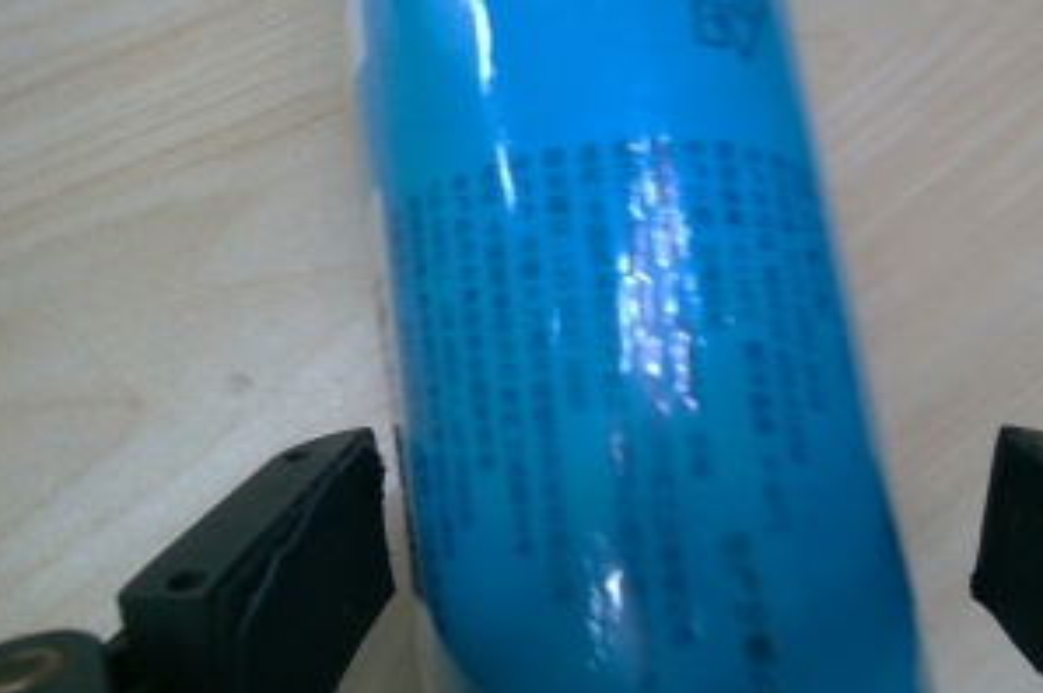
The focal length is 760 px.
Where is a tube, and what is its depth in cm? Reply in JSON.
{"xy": [638, 390], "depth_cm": 6.9}
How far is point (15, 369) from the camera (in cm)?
11.3
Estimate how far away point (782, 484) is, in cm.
7.0
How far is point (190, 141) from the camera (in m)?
0.123
